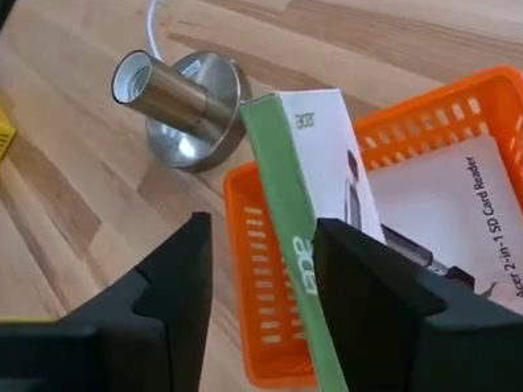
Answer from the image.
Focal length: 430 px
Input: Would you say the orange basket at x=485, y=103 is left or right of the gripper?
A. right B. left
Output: A.
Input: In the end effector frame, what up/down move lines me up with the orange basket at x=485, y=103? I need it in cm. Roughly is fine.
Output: up 1 cm
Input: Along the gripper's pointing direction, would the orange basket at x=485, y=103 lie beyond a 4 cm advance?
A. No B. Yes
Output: B.
